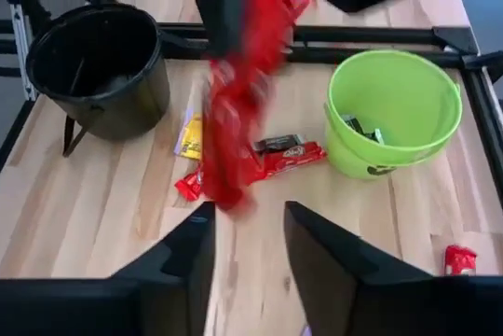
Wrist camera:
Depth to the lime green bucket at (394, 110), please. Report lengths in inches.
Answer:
16.9 in
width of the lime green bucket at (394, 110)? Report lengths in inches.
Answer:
5.7 in
